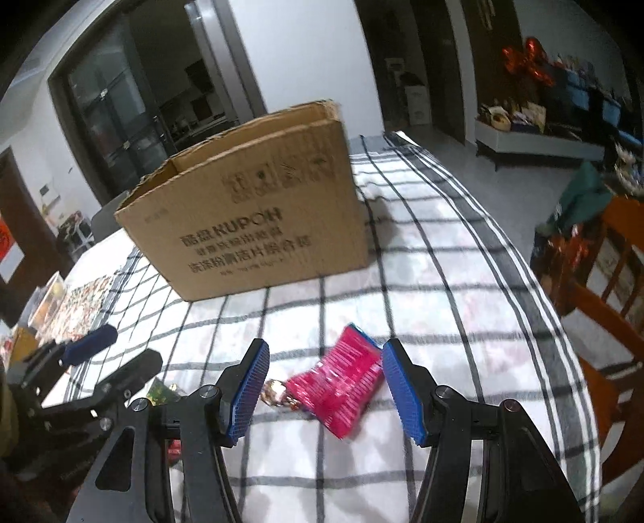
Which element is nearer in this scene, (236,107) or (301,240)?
(301,240)

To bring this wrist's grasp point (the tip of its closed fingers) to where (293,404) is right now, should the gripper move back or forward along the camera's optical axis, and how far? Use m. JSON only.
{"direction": "forward", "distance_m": 0.033}

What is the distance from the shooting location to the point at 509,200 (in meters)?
1.364

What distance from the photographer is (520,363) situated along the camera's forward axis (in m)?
0.144

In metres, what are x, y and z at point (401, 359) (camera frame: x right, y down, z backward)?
(0.031, 0.034, -0.094)

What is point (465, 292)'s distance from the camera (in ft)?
0.666

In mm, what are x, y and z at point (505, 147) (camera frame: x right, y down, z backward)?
(1517, -1098, -1465)

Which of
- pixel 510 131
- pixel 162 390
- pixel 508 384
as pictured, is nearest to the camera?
pixel 508 384

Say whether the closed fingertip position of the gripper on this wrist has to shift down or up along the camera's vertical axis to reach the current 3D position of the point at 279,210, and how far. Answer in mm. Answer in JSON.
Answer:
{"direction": "up", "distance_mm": 91}

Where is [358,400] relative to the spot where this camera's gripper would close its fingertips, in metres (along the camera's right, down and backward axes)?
(0.020, 0.044, -0.018)

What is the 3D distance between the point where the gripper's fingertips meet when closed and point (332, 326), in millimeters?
90

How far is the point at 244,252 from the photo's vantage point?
22.6 cm

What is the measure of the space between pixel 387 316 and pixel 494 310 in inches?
3.95

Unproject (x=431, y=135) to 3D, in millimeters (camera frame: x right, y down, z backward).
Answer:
(1283, -1719, -2456)

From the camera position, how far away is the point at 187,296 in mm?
275

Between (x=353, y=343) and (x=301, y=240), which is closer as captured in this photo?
(x=353, y=343)

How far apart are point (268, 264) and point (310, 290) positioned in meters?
0.050

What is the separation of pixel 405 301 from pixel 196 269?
21.4 centimetres

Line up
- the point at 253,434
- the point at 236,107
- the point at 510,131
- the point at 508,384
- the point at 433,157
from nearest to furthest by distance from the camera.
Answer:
the point at 508,384 < the point at 253,434 < the point at 433,157 < the point at 236,107 < the point at 510,131

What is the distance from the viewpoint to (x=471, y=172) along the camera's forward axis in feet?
5.563

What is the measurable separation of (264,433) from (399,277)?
186mm

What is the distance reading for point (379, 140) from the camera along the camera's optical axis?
1.695 ft

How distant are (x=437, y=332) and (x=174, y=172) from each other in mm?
376

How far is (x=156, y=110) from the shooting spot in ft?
3.408

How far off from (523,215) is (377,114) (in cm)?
115.0

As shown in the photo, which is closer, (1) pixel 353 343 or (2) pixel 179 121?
(1) pixel 353 343

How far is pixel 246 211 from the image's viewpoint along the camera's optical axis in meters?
0.192
